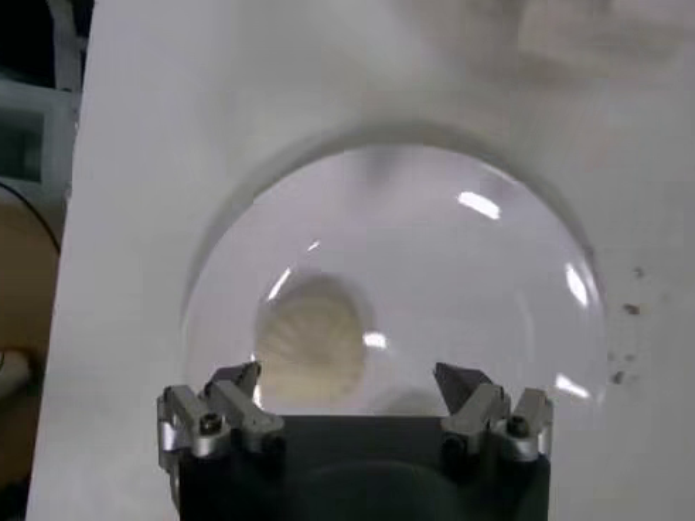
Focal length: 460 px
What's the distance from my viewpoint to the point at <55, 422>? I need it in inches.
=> about 13.0 in
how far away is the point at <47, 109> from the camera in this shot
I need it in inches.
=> about 31.5 in
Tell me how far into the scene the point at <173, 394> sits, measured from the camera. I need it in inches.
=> about 6.3 in
